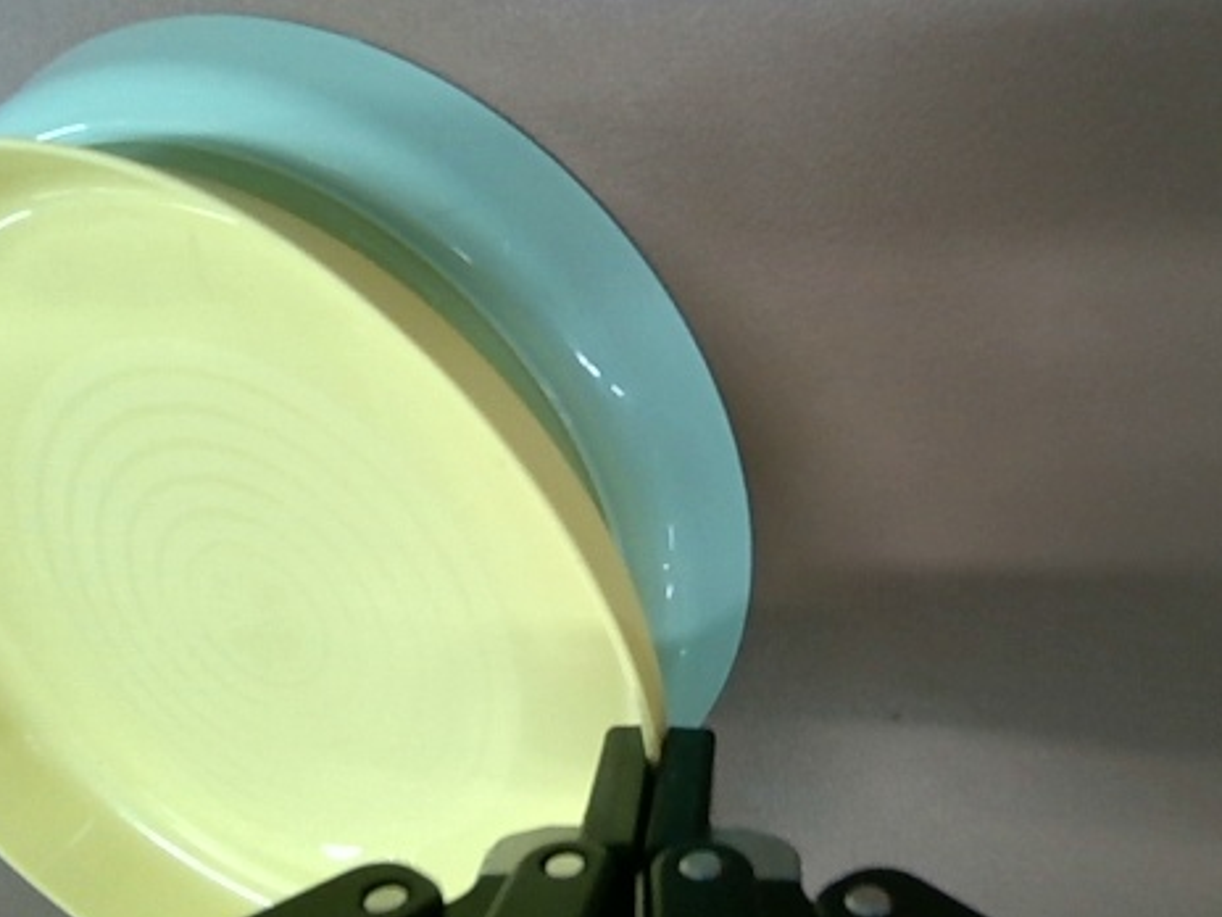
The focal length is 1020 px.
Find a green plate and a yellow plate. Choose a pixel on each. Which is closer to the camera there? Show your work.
Green plate: pixel (596, 367), depth ≈ 17.1 cm
Yellow plate: pixel (230, 604), depth ≈ 19.1 cm
Compare the depths: 17.1 < 19.1
Answer: green plate
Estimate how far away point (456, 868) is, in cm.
19.3
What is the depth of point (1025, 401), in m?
0.16
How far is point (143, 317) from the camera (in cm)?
16.5
